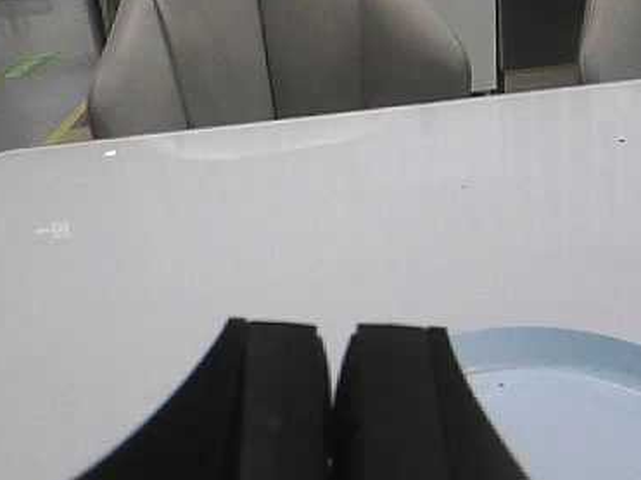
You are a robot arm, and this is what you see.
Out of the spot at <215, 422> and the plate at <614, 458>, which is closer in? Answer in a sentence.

Between the spot at <215, 422> and the plate at <614, 458>, the lens is nearest to the spot at <215, 422>.

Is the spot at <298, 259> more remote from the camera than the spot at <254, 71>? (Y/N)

N.

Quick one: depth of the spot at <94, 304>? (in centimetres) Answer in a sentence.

The spot at <94, 304> has a depth from the camera of 56.9 cm.

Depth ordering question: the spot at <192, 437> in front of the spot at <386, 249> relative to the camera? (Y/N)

Y.

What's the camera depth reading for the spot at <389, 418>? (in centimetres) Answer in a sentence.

The z-distance from the camera to the spot at <389, 418> is 9.4 cm.

